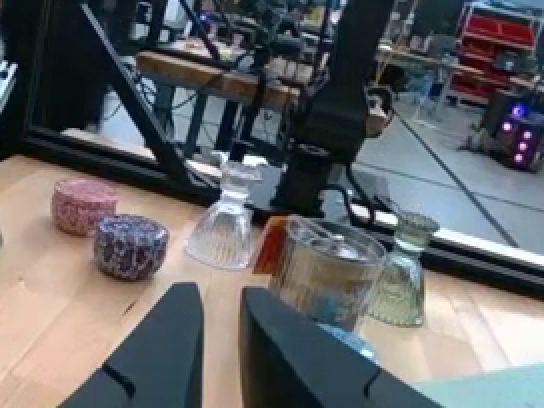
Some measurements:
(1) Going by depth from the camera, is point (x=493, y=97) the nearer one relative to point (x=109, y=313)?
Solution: no
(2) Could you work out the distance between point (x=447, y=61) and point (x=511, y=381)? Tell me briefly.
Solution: The segment joining point (x=447, y=61) and point (x=511, y=381) has a length of 484.8 centimetres.
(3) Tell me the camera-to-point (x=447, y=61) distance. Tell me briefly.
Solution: The camera sees point (x=447, y=61) at a depth of 483.6 centimetres.
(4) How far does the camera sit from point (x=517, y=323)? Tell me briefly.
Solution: The estimated depth of point (x=517, y=323) from the camera is 68.8 centimetres.
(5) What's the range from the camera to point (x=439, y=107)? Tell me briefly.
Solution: Point (x=439, y=107) lies at roughly 507.4 centimetres from the camera.
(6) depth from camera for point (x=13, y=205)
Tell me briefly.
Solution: Point (x=13, y=205) has a depth from the camera of 60.9 centimetres.
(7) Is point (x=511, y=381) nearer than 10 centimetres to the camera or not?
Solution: no
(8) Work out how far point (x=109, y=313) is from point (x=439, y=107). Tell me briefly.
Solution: Point (x=439, y=107) lies at a distance from point (x=109, y=313) of about 485.7 centimetres.
